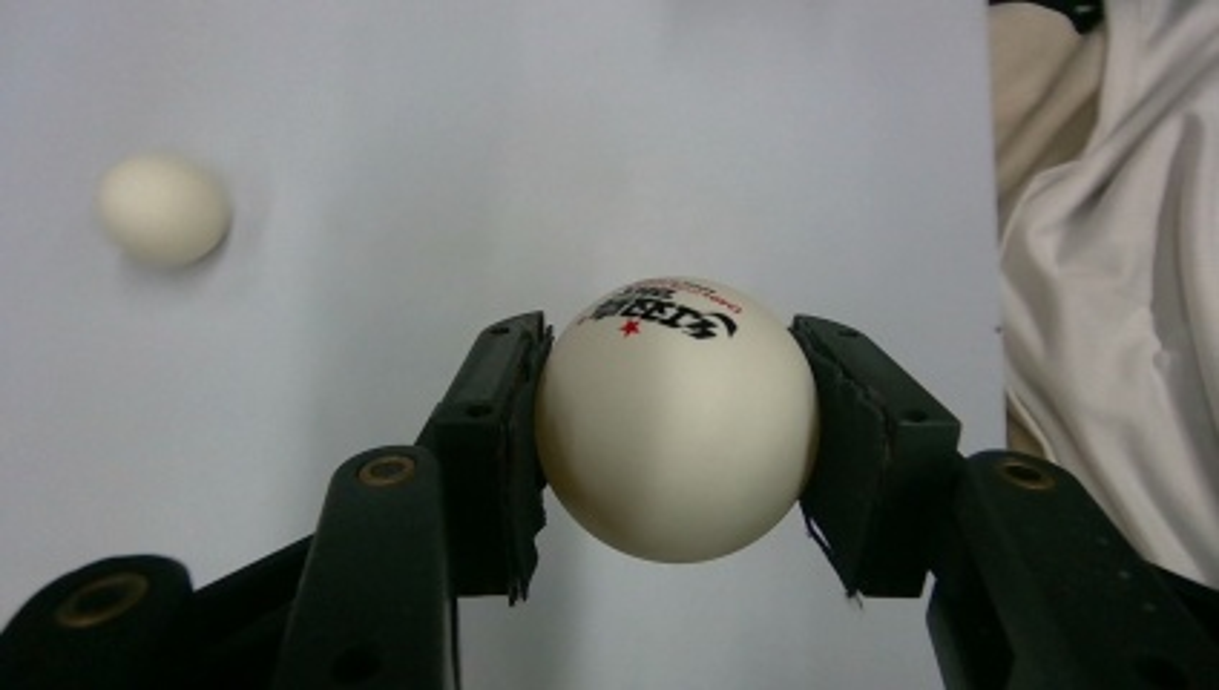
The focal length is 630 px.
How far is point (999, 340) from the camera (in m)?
0.235
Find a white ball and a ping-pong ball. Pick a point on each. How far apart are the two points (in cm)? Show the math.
White ball: at (162, 199), depth ≈ 21.5 cm
Ping-pong ball: at (674, 424), depth ≈ 6.8 cm
Gap in the image plane ≈ 17.3 cm
Depth gap = 21.5 - 6.8 = 14.7 cm
Total distance = sqrt(gap in the image plane^2 + depth gap^2) = sqrt(17.3^2 + 14.7^2) = 22.7 cm
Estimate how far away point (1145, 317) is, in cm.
26.1
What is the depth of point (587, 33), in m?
0.260
